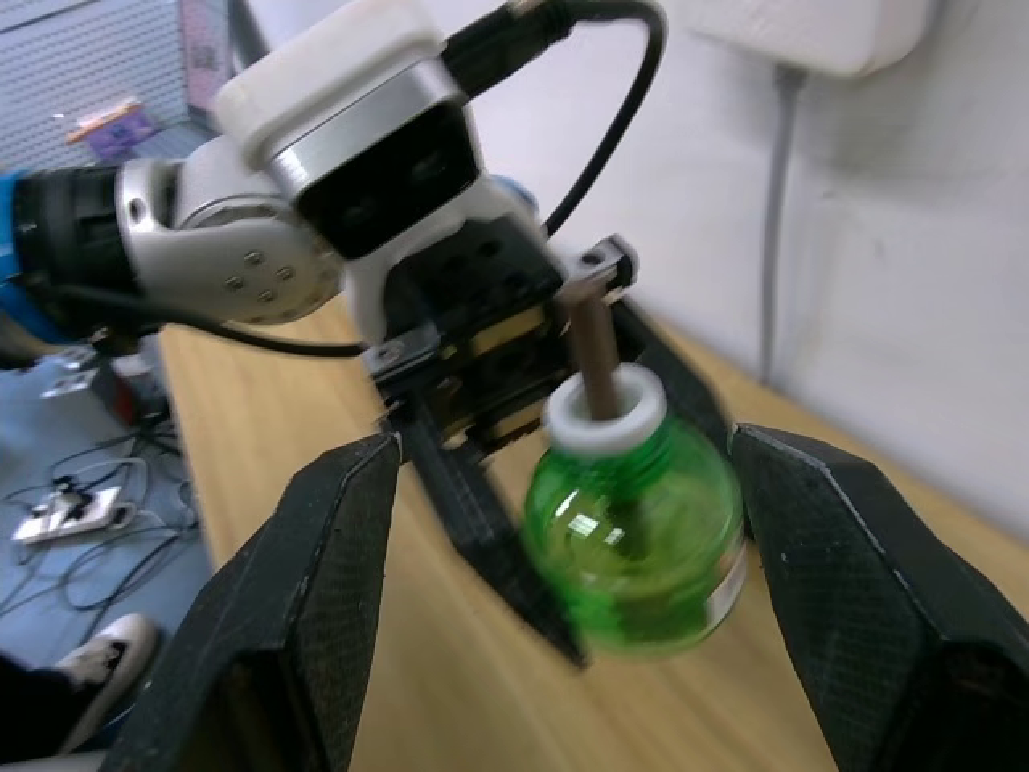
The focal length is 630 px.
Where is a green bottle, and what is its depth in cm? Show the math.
Location: (634, 510)
Edge pixels: (553, 396), (710, 632)
Size in the image = √((710 − 553)² + (632 − 396)²) = 283 px
Actual size ≈ 5.2 cm
Depth = focal length × actual size ÷ size in the image = 630 × 5.2 ÷ 283 = 11.6 cm
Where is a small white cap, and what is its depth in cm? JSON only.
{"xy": [576, 435], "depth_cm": 10.6}
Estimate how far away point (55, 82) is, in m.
0.977
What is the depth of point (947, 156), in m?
0.213
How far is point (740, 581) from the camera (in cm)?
11.8
